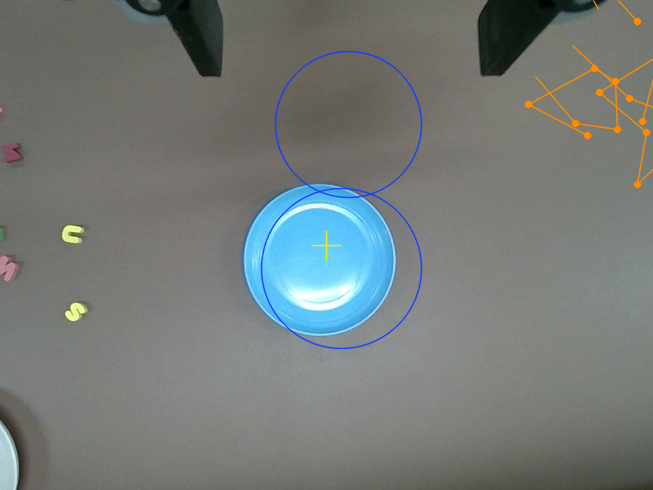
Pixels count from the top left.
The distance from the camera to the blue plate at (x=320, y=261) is 585 mm.
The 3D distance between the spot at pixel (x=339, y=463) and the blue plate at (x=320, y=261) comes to 262 mm.
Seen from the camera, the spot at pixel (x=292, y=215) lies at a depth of 588 mm.
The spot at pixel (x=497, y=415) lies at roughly 583 mm from the camera.
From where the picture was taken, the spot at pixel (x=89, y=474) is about 558 mm away.
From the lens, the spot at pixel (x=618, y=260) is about 606 mm away.
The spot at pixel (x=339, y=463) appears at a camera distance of 571 mm.
